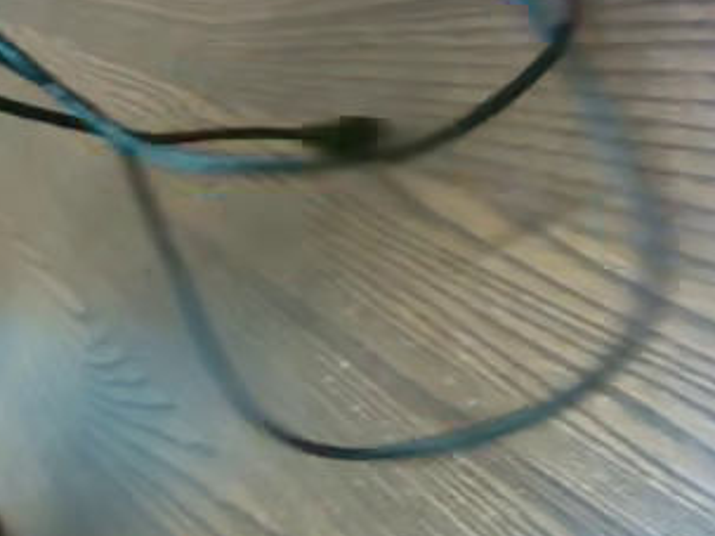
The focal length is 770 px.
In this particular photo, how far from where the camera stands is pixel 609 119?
0.267 m

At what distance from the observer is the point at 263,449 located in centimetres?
35.3

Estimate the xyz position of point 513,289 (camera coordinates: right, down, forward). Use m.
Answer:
(0.052, 0.008, 0.278)

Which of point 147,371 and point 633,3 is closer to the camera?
point 633,3

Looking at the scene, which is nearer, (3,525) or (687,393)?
(687,393)

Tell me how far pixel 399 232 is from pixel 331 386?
0.234 feet

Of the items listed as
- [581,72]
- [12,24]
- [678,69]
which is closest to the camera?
[678,69]

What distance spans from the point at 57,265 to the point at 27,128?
0.173 meters

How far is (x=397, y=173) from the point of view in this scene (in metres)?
0.327

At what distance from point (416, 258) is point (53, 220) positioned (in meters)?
0.378

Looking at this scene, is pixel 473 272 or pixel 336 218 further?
pixel 336 218

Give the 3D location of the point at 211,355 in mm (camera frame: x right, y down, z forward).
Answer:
(-77, 46, 396)

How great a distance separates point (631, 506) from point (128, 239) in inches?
13.65

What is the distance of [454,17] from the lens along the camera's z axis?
0.322 meters

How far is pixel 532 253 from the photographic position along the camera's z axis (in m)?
0.277

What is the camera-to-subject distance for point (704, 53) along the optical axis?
9.83 inches

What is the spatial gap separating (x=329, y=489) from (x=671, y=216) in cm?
16.6

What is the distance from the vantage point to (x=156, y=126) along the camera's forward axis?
483 millimetres

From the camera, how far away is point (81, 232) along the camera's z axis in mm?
536

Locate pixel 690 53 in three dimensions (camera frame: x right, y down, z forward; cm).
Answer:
(9.7, -6.4, 25.3)

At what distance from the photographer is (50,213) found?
22.93 inches

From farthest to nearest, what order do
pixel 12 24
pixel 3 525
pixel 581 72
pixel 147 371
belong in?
pixel 12 24 > pixel 3 525 > pixel 147 371 > pixel 581 72

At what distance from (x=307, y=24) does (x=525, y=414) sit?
0.740 ft
